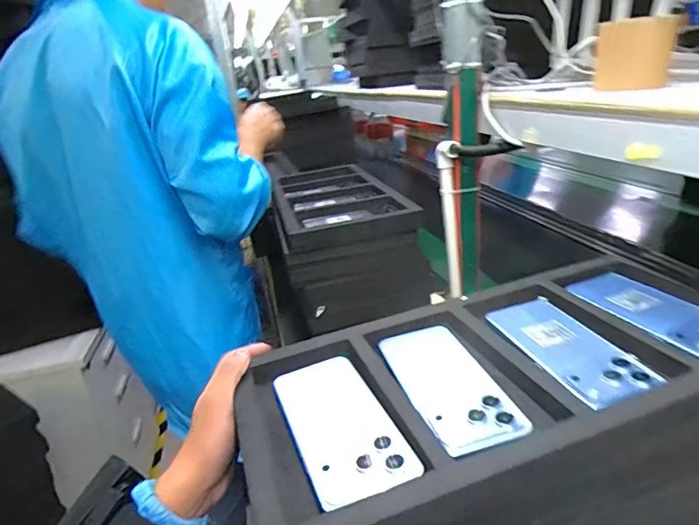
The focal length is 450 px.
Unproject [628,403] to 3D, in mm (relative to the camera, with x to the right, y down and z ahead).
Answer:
(203, 103, 330)

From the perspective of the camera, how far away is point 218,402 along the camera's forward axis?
39.1 centimetres

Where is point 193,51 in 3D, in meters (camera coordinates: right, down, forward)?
(-0.226, -0.305, 0.657)

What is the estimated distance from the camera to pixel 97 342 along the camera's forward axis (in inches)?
53.28

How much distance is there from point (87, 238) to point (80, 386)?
29.31 inches

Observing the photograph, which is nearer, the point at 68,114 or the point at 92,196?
the point at 68,114

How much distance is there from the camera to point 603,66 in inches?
22.24

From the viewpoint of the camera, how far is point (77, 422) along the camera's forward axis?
146.3cm

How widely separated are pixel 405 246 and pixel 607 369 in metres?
0.39

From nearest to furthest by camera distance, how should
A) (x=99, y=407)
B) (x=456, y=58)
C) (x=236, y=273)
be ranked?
(x=456, y=58) → (x=236, y=273) → (x=99, y=407)

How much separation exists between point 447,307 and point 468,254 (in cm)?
38.5

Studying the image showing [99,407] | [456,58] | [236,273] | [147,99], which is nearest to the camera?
[147,99]

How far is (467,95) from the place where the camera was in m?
0.75

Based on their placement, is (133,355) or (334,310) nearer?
(334,310)

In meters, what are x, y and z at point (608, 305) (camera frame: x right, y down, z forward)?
(0.270, 0.045, 0.473)

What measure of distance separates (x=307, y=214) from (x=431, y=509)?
23.47 inches

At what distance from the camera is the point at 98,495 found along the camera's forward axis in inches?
14.41

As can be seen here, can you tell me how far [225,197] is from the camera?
0.67m

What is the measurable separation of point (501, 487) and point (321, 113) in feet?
5.29

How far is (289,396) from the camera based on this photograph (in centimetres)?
66.4

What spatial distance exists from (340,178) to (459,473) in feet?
2.71

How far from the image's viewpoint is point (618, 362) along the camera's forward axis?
388 millimetres

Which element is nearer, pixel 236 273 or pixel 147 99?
pixel 147 99
